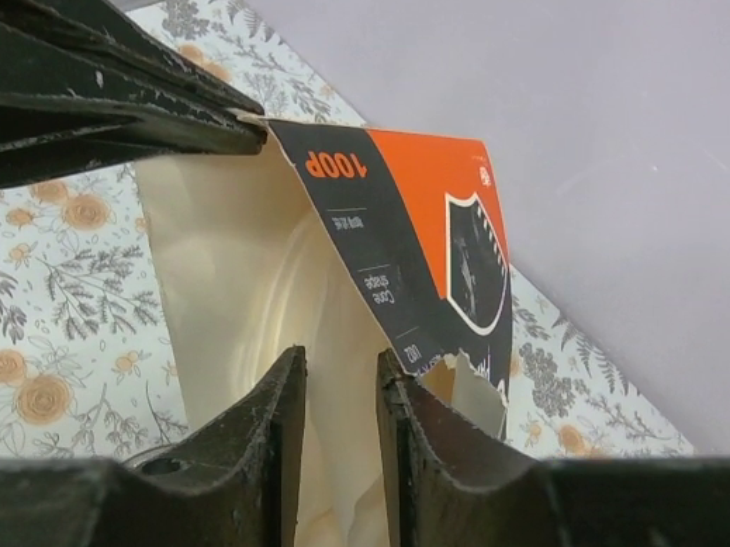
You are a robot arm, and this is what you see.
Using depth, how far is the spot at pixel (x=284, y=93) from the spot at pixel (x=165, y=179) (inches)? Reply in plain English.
Straight-line distance, the spot at pixel (x=284, y=93) to the spot at pixel (x=165, y=179): 21.2 in.
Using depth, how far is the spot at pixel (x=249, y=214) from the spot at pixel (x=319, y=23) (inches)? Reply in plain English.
Straight-line distance, the spot at pixel (x=249, y=214) to the spot at pixel (x=319, y=23): 22.5 in.
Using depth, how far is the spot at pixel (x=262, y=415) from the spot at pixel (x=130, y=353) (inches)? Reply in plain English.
Straight-line distance, the spot at pixel (x=262, y=415) to the spot at pixel (x=130, y=353): 16.2 in.
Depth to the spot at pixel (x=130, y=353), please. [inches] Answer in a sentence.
From the lens, the spot at pixel (x=130, y=353) is about 18.2 in away.
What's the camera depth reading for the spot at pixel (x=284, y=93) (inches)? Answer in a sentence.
The camera depth at the spot at pixel (x=284, y=93) is 26.7 in.
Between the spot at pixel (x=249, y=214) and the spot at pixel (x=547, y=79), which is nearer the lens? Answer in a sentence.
Between the spot at pixel (x=249, y=214) and the spot at pixel (x=547, y=79), the nearer to the camera turns out to be the spot at pixel (x=249, y=214).
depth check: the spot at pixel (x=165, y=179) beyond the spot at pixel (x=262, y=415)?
Yes.
